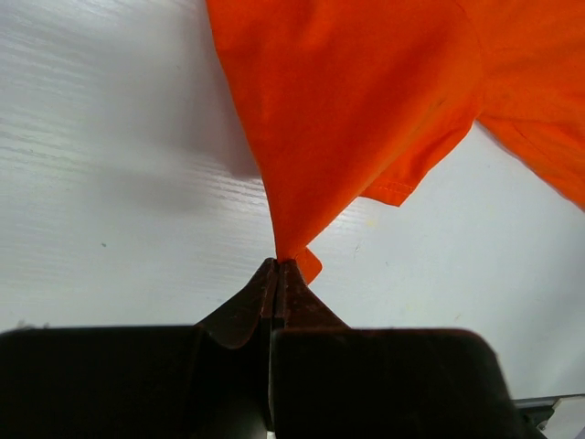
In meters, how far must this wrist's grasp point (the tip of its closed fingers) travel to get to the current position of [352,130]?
0.080

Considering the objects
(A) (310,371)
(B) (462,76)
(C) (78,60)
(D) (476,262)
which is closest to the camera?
(A) (310,371)

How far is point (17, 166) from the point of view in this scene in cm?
16.7

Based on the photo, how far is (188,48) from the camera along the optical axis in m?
0.171

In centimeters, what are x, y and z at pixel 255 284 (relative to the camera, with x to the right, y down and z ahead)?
(-1.2, 1.8, 10.9)

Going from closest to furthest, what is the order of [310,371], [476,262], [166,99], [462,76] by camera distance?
[310,371] → [166,99] → [462,76] → [476,262]

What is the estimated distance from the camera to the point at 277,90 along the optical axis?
0.578ft

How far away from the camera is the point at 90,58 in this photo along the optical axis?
159mm

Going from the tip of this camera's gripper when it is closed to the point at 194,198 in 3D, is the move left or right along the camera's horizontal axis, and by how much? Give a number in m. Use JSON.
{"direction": "left", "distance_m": 0.052}

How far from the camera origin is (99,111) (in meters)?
0.169

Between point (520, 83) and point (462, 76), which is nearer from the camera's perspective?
point (462, 76)

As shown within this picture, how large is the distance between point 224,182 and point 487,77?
17.5cm

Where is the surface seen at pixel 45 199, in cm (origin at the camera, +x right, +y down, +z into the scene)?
(-12.5, -1.2, 17.8)

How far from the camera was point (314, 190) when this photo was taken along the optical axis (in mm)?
174

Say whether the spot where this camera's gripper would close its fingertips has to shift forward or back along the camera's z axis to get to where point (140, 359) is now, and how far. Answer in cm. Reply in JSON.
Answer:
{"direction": "back", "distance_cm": 11.8}

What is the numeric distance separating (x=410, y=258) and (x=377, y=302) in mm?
48

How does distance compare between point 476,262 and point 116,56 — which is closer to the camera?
point 116,56

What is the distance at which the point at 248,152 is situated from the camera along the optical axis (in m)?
0.206

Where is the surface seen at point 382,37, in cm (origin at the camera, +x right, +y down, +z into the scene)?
(4.5, -9.6, 18.2)

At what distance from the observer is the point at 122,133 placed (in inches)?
6.98

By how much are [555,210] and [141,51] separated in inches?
14.93

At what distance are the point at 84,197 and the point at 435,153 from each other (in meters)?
0.209

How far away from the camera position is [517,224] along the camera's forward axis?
33.4cm

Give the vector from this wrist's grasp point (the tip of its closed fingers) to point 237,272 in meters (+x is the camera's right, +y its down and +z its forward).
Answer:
(-0.033, 0.016, 0.091)

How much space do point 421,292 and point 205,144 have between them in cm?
23.6

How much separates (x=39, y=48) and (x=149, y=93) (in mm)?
45

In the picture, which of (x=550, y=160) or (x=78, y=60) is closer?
(x=78, y=60)
